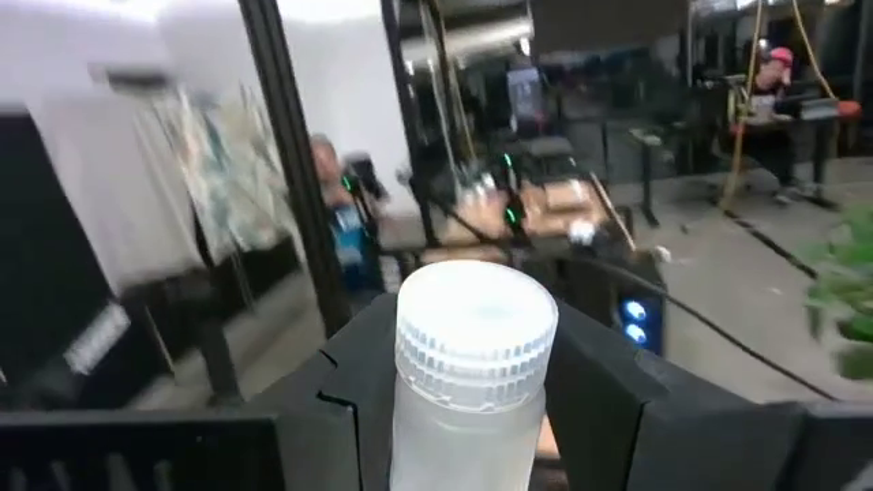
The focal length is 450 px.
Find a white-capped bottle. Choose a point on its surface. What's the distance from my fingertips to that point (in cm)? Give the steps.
Where the fingertips would meet: pixel (476, 319), depth ≈ 10.9 cm
White-capped bottle: pixel (471, 375), depth ≈ 8.1 cm
Ahead = object depth − fingertip depth = 8.1 − 10.9 = -2.8 cm
Right of the fingertips ≈ -0.4 cm
Down from the fingertips ≈ 0.5 cm
Total distance = √(ahead² + right² + down²) = √((-2.8)² + (-0.4)² + 0.5²) = 2.9 cm
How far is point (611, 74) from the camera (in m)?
3.642
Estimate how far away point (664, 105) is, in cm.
370.1
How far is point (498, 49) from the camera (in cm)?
353.5
